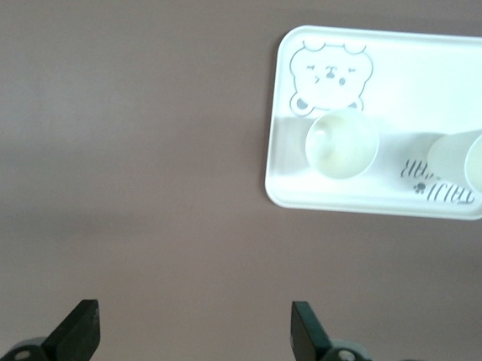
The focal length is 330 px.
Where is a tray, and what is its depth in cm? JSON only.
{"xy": [415, 74], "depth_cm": 40.1}
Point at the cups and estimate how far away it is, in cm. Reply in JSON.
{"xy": [341, 145], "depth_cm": 40.7}
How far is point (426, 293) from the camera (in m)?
0.460
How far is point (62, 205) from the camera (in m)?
0.445
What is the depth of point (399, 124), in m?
0.413
